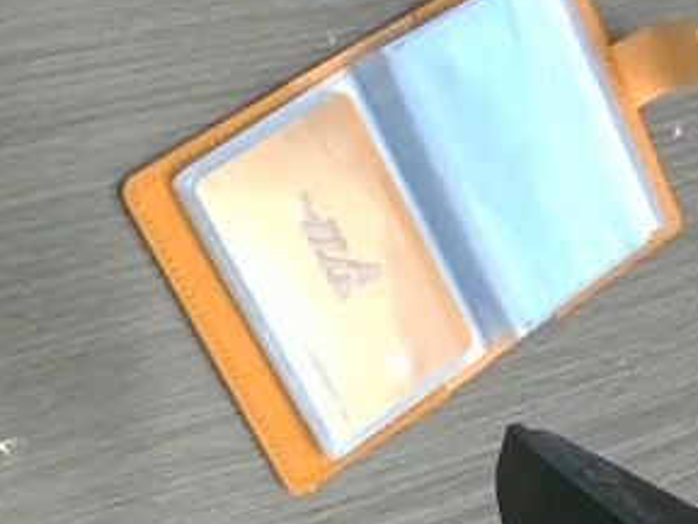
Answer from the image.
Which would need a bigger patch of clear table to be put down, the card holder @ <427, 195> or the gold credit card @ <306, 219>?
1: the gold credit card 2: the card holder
2
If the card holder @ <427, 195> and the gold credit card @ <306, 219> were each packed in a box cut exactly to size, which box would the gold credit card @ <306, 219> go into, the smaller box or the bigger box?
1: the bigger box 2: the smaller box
2
